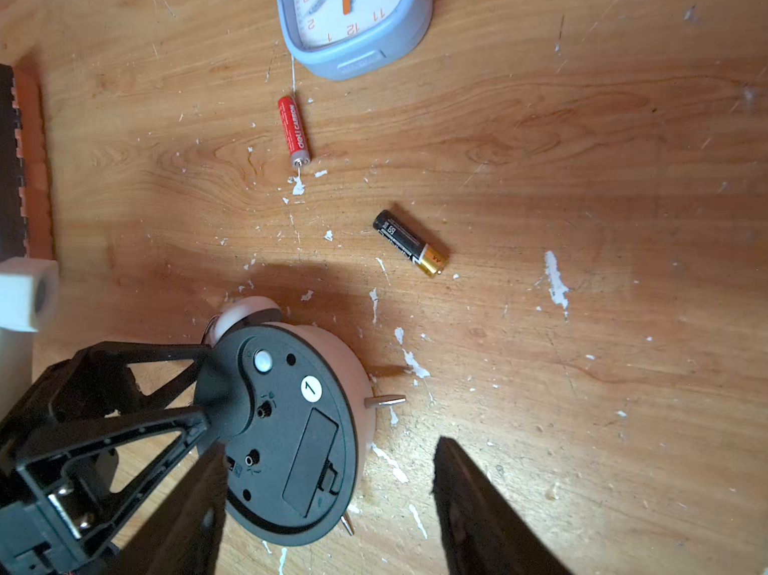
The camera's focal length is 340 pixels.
### A tool is carried from the red battery at column 299, row 154 straight over to the black-and-gold battery at column 426, row 258. Does it head right or left in the picture?
right

### Camera's-eye view: which sideways move, right or left, would risk hitting the black-and-gold battery at column 426, row 258?
right

